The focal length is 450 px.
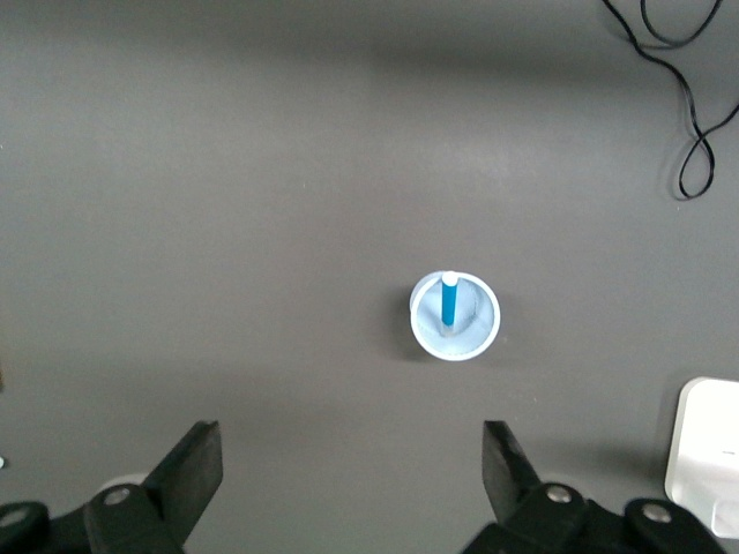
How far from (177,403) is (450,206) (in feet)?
1.400

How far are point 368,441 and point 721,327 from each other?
45.8 centimetres

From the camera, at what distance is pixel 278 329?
559 millimetres

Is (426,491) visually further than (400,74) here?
Yes

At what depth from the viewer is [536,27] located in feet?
1.697

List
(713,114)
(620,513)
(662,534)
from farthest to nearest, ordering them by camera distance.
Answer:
(620,513) → (713,114) → (662,534)

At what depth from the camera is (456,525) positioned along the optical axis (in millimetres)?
578

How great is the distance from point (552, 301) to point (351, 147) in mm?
308

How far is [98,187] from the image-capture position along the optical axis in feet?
1.799

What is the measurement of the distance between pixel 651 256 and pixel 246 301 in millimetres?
499

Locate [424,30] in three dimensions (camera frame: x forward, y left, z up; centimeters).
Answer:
(52.1, -6.1, 29.2)

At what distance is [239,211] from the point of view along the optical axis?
1.793 feet

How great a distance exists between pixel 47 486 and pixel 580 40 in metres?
0.874

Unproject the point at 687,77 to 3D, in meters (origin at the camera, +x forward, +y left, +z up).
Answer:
(0.517, -0.368, 0.235)

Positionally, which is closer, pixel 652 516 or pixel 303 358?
pixel 652 516

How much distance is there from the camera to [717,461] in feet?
1.788

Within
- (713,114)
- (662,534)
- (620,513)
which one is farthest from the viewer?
(620,513)

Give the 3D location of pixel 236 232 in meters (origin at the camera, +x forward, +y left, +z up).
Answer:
(0.549, 0.168, 0.057)

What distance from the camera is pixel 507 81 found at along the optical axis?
20.62 inches

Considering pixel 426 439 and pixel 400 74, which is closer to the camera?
pixel 400 74

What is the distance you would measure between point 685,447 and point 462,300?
1.087 ft

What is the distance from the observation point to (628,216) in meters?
0.534

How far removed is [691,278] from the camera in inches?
21.21
